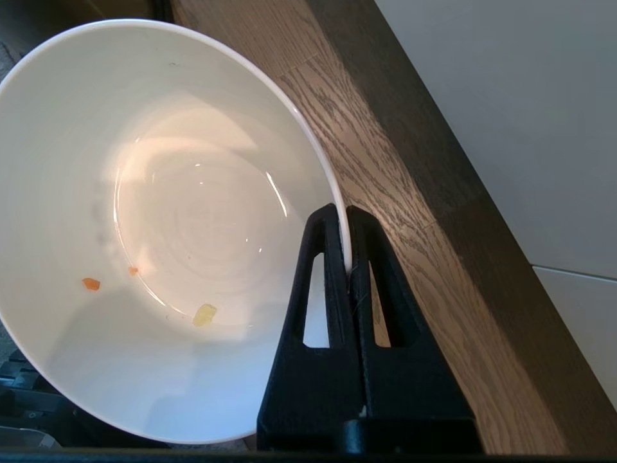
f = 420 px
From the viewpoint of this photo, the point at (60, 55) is 12 centimetres away.
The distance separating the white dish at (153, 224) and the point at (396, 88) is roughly 55 centimetres.
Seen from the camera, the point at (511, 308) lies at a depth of 64 centimetres.
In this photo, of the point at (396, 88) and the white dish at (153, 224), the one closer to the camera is the white dish at (153, 224).
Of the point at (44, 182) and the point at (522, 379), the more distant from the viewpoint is the point at (522, 379).
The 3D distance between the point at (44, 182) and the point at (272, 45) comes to 55 centimetres.
